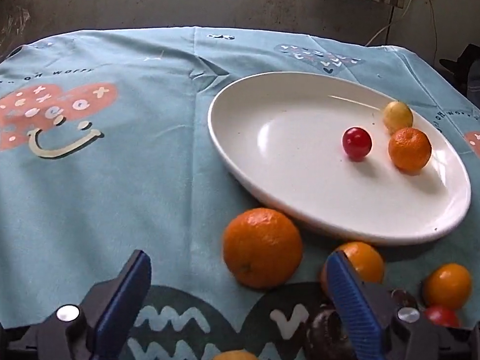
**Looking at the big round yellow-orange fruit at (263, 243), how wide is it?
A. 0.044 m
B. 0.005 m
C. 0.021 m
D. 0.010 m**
A

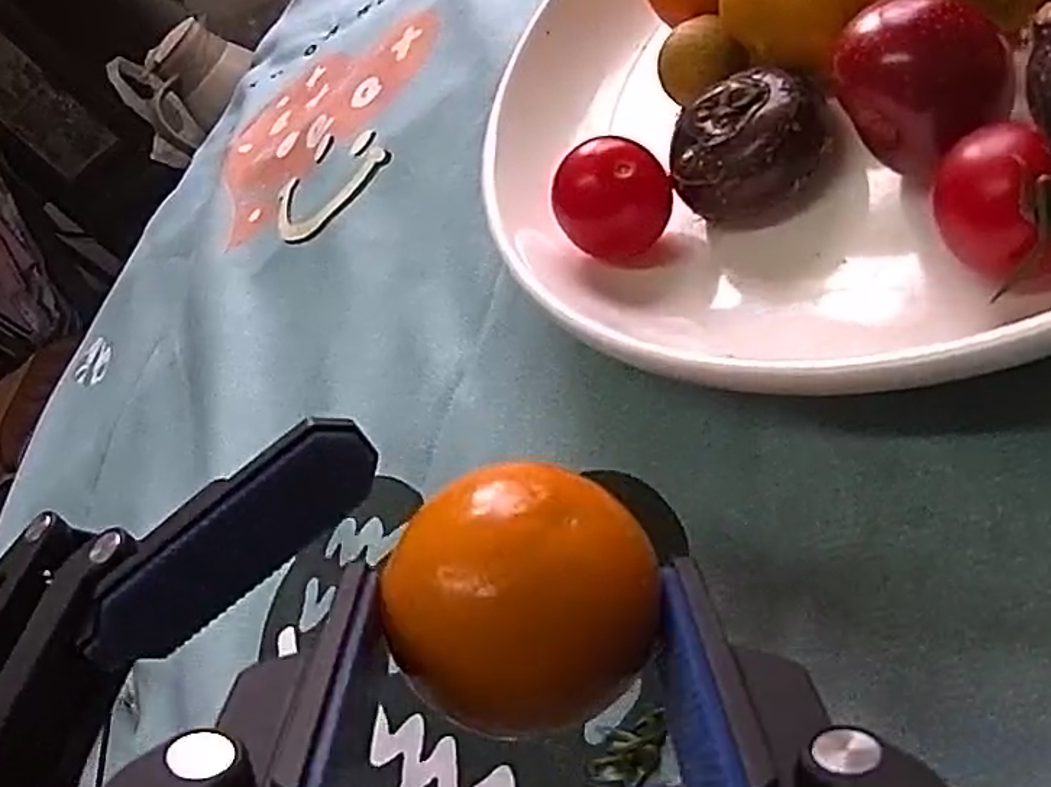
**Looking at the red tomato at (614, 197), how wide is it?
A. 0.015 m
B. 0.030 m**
B

